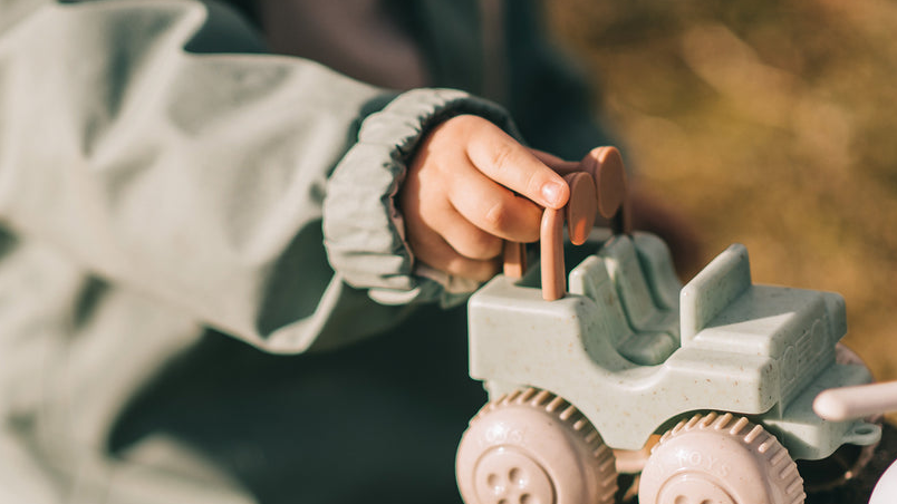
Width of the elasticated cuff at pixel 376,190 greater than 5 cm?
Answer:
Yes.
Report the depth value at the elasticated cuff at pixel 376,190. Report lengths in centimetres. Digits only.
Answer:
67.7
